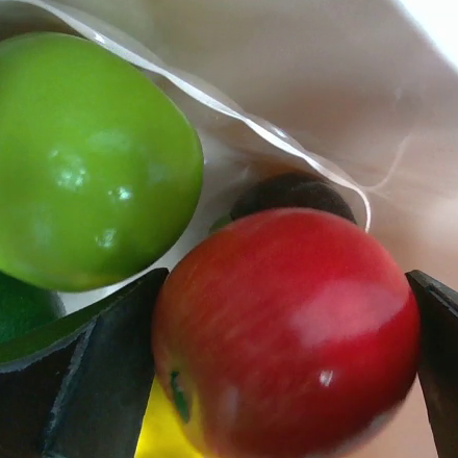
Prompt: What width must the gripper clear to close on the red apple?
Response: Something like 7.0 cm.

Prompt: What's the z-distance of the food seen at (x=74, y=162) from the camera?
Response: Approximately 10.3 cm.

